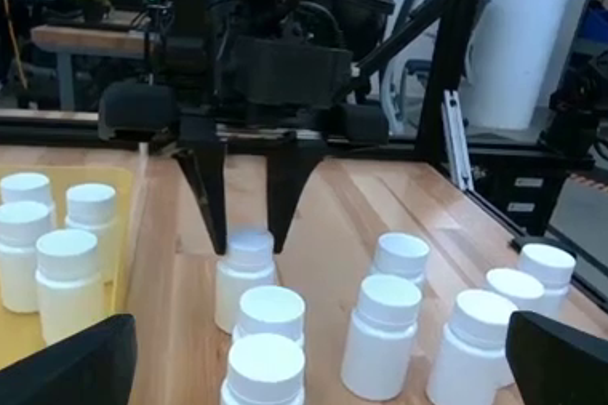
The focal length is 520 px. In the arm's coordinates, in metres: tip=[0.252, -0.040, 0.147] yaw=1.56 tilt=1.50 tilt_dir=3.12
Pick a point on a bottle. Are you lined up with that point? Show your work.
Bottle: at (264, 384)
Going straight down, the gripper lands: below the picture
Offset right in the picture ≈ -0.009 m
Offset up in the picture ≈ 0.090 m
Picture right, in the arm's axes = (cos(yaw), sin(yaw)) = (cos(1.56), sin(1.56)) = (0.011, 1.000)
Picture up, in the arm's axes = (-sin(yaw), cos(yaw)) = (-1.000, 0.011)
Move = offset right · picture right + offset up · picture up = -0.009 · (0.011, 1.000) + 0.090 · (-1.000, 0.011) = (-0.090, -0.008) m
Target = tip + move = (0.252, -0.040) + (-0.090, -0.008) = (0.162, -0.048) m
Distance to move = √((-0.090)² + (-0.008)²) = 0.090 m
Lined up (within 0.02 m)? 0.090 ≥ 0.02, so no
